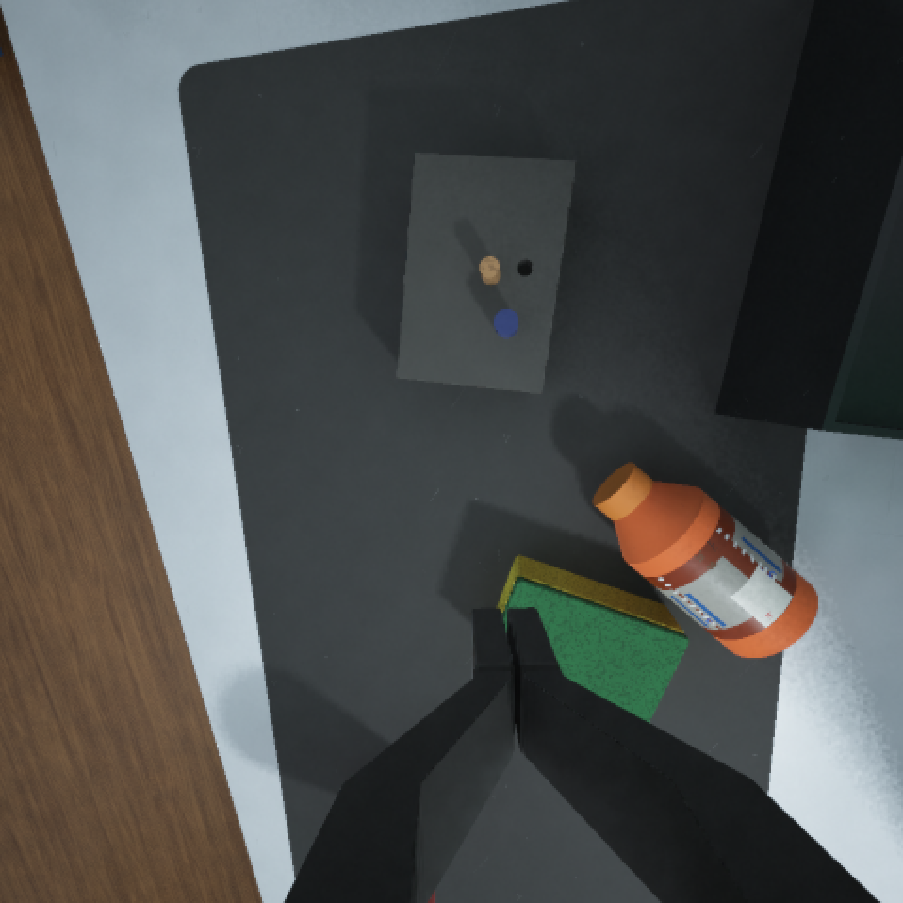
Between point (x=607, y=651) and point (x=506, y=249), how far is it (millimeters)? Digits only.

218

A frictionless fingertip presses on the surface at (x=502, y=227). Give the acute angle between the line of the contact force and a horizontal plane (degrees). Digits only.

90

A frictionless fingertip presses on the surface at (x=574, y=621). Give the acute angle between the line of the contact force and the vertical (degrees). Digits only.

0

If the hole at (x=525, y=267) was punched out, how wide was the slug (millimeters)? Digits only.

8

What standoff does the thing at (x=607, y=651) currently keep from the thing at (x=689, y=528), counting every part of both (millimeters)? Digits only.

8

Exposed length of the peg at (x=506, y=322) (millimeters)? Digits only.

17

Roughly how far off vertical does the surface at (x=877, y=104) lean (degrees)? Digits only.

0

